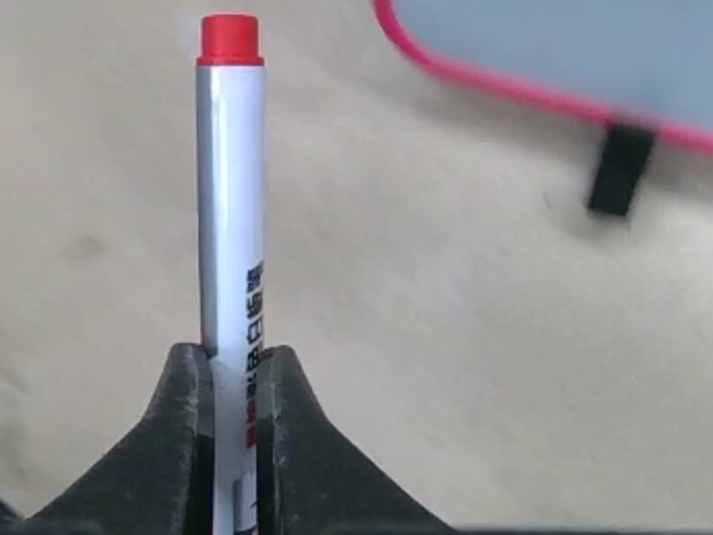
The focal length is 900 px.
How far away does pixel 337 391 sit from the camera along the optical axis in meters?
0.288

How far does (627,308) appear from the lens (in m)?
0.273

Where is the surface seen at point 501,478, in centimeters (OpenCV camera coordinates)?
(4.2, 6.3, 27.3)

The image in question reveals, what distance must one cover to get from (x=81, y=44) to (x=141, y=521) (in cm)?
28.5

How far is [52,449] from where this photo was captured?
307 millimetres

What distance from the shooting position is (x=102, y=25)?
0.331 metres

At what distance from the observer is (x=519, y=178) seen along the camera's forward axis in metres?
0.286

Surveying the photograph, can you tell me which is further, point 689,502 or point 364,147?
point 364,147

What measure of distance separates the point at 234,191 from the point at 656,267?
0.572 feet

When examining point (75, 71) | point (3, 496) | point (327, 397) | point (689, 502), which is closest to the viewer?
point (689, 502)

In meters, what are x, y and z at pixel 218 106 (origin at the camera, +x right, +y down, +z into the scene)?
(-0.021, -0.024, 0.133)

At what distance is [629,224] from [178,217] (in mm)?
146

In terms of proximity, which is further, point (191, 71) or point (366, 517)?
point (191, 71)

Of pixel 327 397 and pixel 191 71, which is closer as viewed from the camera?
pixel 327 397

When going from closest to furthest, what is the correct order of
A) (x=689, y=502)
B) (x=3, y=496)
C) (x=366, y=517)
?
(x=366, y=517)
(x=689, y=502)
(x=3, y=496)

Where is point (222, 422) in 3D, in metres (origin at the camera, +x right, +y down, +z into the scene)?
(-0.019, 0.021, 0.121)

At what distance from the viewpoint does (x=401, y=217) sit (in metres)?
0.293

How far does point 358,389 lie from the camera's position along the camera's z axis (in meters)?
0.287

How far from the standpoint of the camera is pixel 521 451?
0.273 m

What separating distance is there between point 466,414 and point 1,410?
0.166m

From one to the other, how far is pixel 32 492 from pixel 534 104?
21.5 centimetres

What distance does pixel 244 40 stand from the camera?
133 millimetres
